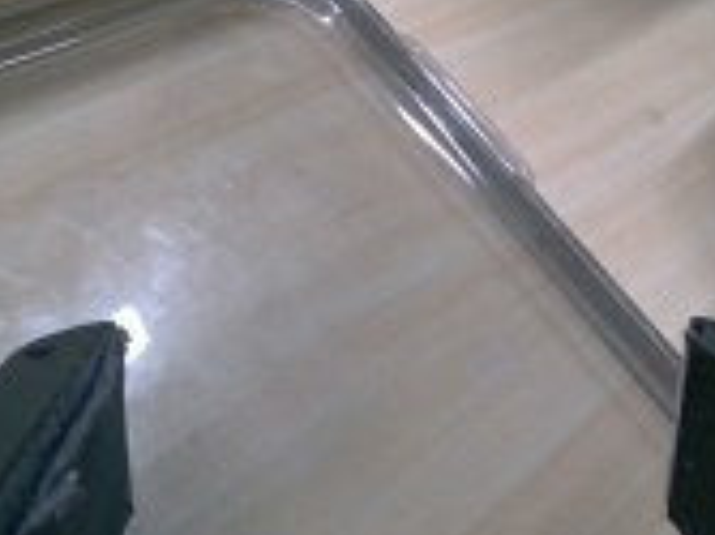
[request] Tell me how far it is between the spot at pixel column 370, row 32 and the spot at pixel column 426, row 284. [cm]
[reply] 6.0 cm.
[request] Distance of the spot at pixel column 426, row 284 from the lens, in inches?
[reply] 6.8 in.
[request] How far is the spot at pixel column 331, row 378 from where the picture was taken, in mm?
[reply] 155 mm.
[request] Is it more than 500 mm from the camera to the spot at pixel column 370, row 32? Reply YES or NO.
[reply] NO.
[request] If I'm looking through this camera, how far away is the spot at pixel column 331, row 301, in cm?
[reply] 16.3 cm.
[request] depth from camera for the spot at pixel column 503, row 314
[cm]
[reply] 17.8 cm.
